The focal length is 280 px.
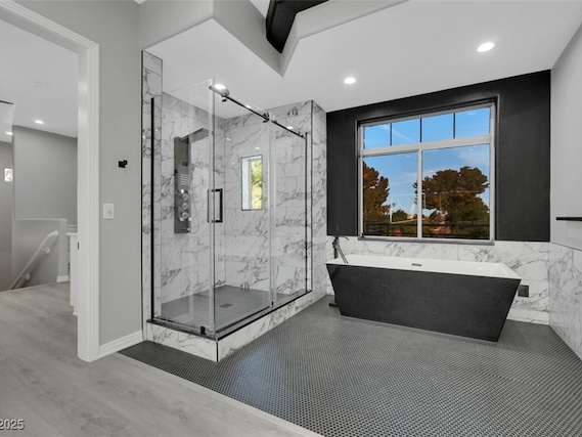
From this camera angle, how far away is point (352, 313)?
311 cm

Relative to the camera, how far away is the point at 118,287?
235 cm

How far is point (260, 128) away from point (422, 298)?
106 inches

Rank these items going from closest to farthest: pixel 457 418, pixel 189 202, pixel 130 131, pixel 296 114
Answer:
pixel 457 418 < pixel 130 131 < pixel 189 202 < pixel 296 114

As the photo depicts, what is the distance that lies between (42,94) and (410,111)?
493 cm

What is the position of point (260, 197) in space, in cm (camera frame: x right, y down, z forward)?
(-40, -29, 370)

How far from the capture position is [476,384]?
188 cm

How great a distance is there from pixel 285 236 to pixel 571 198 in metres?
2.89

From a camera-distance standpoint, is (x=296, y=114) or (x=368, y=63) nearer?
(x=368, y=63)

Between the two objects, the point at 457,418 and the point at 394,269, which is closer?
the point at 457,418

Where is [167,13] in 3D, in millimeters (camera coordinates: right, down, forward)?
(-1049, -1738, 2374)

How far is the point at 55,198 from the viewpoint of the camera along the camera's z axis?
576cm

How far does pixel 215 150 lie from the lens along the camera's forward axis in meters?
2.75

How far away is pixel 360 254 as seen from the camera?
3.88 metres

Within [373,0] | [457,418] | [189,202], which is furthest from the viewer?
[189,202]

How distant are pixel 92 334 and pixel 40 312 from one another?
1.70 metres

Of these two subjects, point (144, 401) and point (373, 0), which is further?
point (373, 0)

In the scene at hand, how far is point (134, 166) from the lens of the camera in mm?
2473

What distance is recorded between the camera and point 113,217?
230 centimetres

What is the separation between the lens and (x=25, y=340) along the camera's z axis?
8.15 ft

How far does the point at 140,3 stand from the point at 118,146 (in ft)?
4.50

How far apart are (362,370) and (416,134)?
9.97 feet

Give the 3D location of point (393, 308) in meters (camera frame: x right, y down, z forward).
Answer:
(1.06, 0.93, 2.86)
